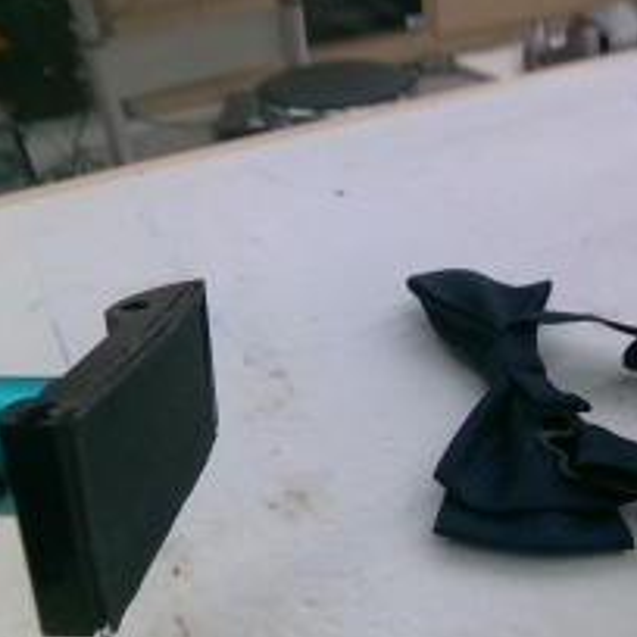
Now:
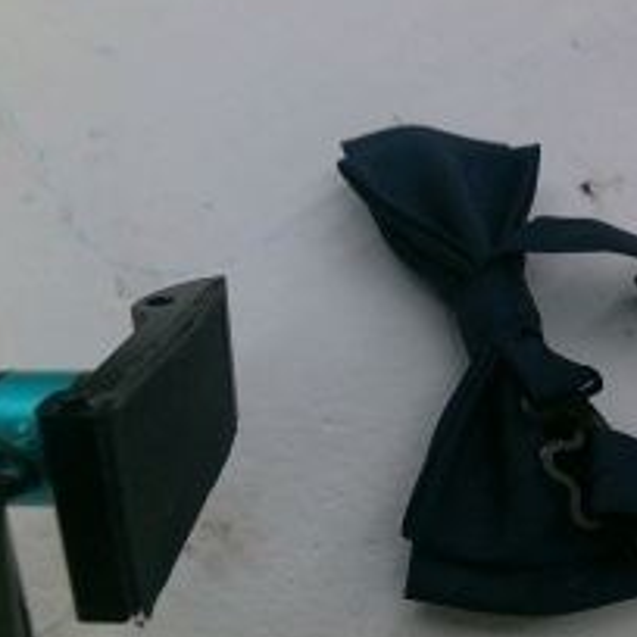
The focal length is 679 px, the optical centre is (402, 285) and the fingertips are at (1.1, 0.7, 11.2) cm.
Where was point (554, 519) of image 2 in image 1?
[548, 479]
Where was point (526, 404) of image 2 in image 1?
[529, 405]
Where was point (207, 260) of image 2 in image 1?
[308, 347]
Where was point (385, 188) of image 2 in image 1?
[437, 291]
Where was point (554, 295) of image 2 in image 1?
[562, 372]
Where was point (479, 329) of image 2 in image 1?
[498, 368]
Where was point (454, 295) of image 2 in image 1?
[483, 357]
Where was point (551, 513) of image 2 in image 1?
[546, 475]
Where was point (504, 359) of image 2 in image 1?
[514, 380]
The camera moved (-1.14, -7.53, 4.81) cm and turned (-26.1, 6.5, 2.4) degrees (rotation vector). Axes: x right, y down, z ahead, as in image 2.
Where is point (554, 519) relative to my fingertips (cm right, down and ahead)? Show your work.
In image 1: (548, 479)
Lens distortion: small
Corrected for the turn = (548, 479) rotated by (26.1, -6.5, -2.4) degrees = (467, 158)
Parallax in y = 158 − 519 = -361 px
Pixels from centre = 158 − 285 = -127 px
Depth = (focal length × move down − pixels from centre × move ahead) / parallax = (679 × (-7.53) − (-127) × 4.81) / (-361) = (-5112.87 − (-610.87)) / (-361) = -4502 / (-361) = 12.5 cm
Right of the camera = (x − centre x) × depth / focal length = (554 − 402) × 12.5 / 679 = 2.8 cm
Down from the camera = (y − centre y) × depth / focal length = (519 − 285) × 12.5 / 679 = 4.3 cm
Offset = (right, down, depth) − fingertips = (2.8, 4.3, 12.5) − (1.1, 0.7, 11.2) = (1.7, 3.6, 1.3) cm
Between the fingers? no
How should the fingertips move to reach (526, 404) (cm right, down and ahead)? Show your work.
In image 1: (529, 405)
Lens distortion: small
Corrected for the turn = (529, 405) rotated by (26.1, -6.5, -2.4) degrees = (450, 86)
Parallax in y = 86 − 404 = -318 px
Pixels from centre = 86 − 285 = -199 px
Depth = (focal length × move down − pixels from centre × move ahead) / parallax = (679 × (-7.53) − (-199) × 4.81) / (-318) = (-5112.87 − (-957.19)) / (-318) = -4155.68 / (-318) = 13.1 cm
Right of the camera = (x − centre x) × depth / focal length = (526 − 402) × 13.1 / 679 = 2.4 cm
Down from the camera = (y − centre y) × depth / focal length = (404 − 285) × 13.1 / 679 = 2.3 cm
Offset = (right, down, depth) − fingertips = (2.4, 2.3, 13.1) − (1.1, 0.7, 11.2) = (1.3, 1.6, 1.9) cm
Between the fingers? no
